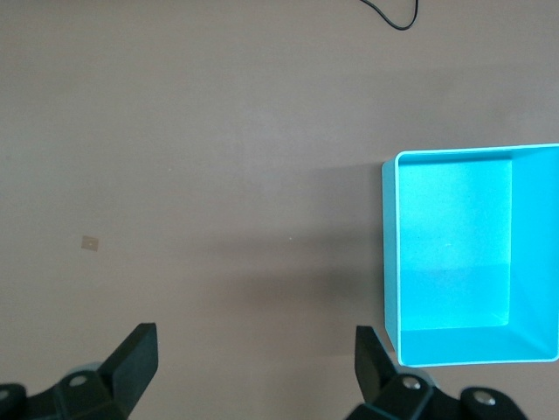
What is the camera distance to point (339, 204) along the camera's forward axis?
0.581 meters

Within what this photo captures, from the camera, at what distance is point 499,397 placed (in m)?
0.095

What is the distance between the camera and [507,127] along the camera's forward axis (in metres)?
0.566

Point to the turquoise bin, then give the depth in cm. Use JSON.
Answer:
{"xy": [390, 263], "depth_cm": 54.1}

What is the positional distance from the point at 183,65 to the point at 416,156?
404 mm

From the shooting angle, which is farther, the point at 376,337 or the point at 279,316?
the point at 279,316

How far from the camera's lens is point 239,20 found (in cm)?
55.6

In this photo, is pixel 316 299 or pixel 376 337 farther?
pixel 316 299

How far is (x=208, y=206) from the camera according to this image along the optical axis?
22.98 inches

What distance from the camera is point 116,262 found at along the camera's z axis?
23.41 inches

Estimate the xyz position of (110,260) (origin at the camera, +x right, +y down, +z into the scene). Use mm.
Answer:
(-303, 86, 594)

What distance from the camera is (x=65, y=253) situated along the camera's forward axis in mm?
594

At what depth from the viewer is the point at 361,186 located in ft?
1.896

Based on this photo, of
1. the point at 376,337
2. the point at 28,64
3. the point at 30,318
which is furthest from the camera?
the point at 30,318

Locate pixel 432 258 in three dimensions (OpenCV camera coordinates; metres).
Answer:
(0.263, 0.082, 0.585)

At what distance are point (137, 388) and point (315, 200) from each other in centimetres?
47.4

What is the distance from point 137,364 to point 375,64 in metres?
0.568

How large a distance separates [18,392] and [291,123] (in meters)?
0.512
